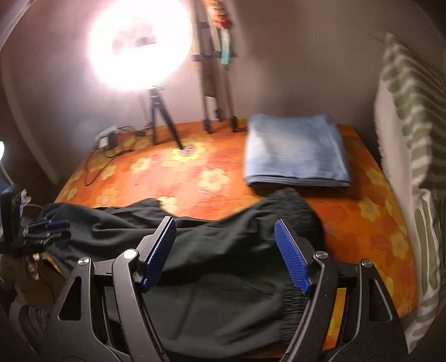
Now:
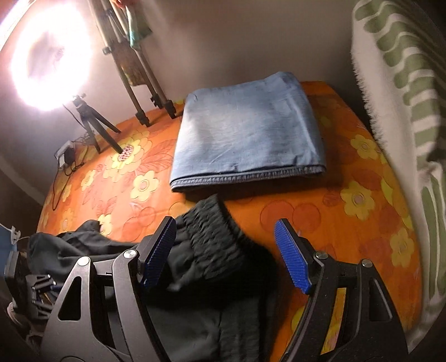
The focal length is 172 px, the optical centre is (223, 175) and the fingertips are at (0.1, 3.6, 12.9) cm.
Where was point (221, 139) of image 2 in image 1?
[283, 155]
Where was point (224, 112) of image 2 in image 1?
[284, 136]
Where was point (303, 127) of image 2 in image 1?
[338, 156]
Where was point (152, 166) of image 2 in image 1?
[220, 165]
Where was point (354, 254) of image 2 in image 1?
[367, 243]
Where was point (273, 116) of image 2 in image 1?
[319, 146]
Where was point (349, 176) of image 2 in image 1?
[364, 194]
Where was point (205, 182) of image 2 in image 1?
[277, 181]
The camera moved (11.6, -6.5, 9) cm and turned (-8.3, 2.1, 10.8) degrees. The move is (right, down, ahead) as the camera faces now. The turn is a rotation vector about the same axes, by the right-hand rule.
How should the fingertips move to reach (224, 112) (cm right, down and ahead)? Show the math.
Same point in image 1: (284, 136)
Lens distortion: too large to triangulate
Depth: about 32.6 cm
Right of the camera: about 0.2 cm
Down from the camera: about -12.6 cm
Offset = (right, down, depth) - fingertips = (0.2, -12.6, 32.6) - (0.1, 3.6, 12.9) = (0.1, -16.2, 19.7) cm
Between the fingers? no
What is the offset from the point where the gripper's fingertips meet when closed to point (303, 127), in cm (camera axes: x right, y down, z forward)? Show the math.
Same point in image 1: (338, 156)
Lens distortion: too large to triangulate
Depth: about 24.9 cm
Right of the camera: about 12.9 cm
Down from the camera: about -7.9 cm
Offset = (right, down, depth) - fingertips = (12.9, -7.9, 24.9) - (0.1, 3.6, 12.9) = (12.8, -11.5, 12.0) cm
Between the fingers? no
